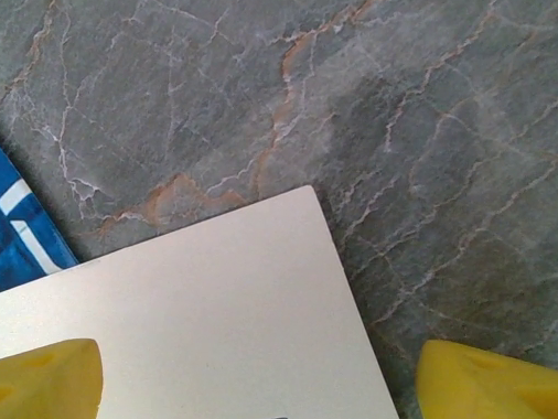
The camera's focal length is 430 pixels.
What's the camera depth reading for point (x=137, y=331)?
11.0cm
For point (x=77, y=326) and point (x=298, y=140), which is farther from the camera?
Point (x=77, y=326)
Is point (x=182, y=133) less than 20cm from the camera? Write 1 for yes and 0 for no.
1
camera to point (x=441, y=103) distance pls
8.4cm
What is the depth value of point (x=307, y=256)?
9.6cm
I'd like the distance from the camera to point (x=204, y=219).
10.1cm
